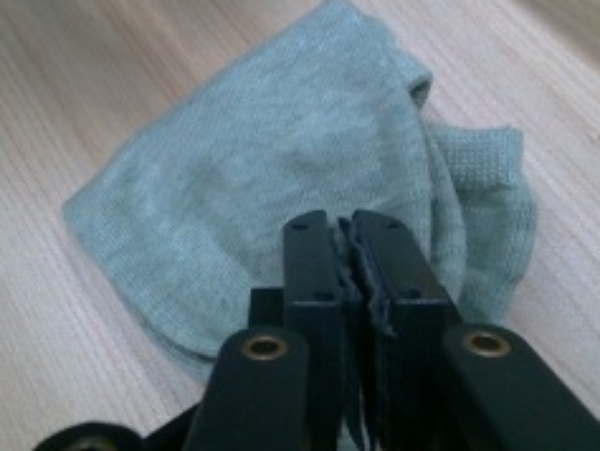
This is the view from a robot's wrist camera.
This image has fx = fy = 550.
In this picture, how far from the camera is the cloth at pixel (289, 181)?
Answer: Approximately 9.8 centimetres
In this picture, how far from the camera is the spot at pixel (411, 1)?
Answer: Approximately 15.2 centimetres
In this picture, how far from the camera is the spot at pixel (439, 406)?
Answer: Approximately 6.9 centimetres
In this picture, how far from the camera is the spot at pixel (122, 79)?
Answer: Approximately 15.5 centimetres
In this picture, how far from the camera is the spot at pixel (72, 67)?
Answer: Approximately 15.9 centimetres
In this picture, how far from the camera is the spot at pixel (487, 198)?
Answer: Approximately 9.9 centimetres
